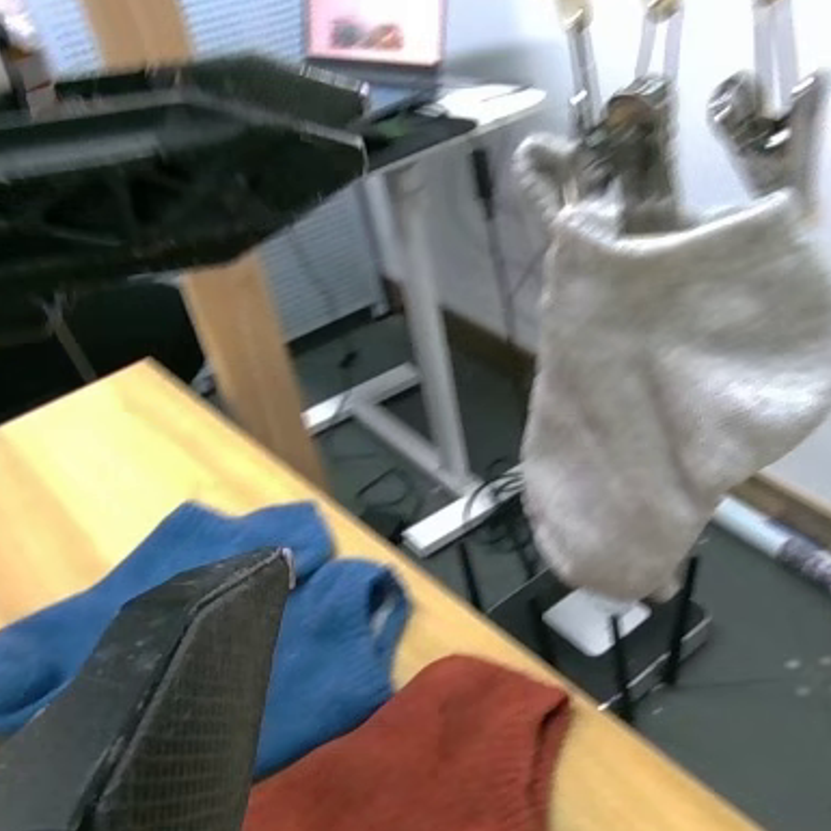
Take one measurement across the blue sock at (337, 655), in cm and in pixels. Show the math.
Actual span ≈ 8.6 cm
Edge pixels: (319, 746), (356, 560)
Span in the image = √((356 - 319)² + (746 - 560)²) = 190 px
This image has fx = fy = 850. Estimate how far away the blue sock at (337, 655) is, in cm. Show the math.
Distance = focal length · actual span / span in the image = 850 · 8.6 / 190 = 38.5 cm
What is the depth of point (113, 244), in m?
0.150
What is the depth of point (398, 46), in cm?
119.3
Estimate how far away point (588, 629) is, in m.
1.073
